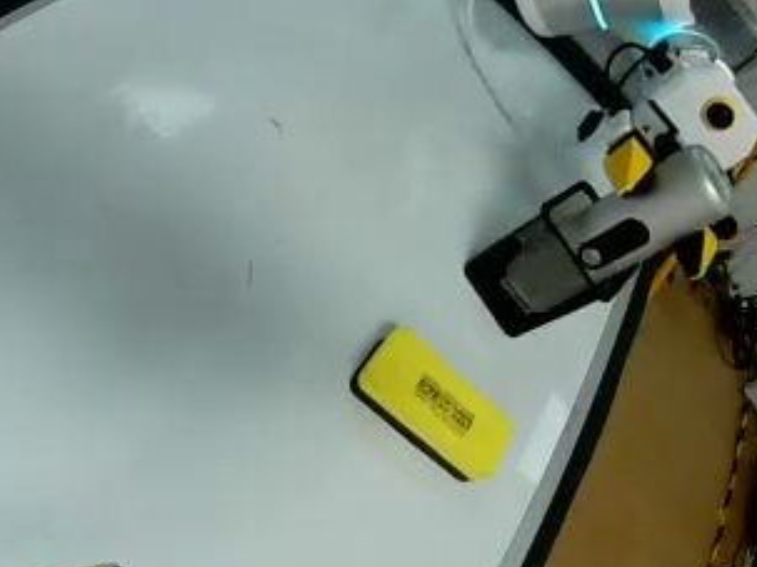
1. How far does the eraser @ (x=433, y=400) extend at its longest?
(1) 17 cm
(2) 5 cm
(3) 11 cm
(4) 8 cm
3
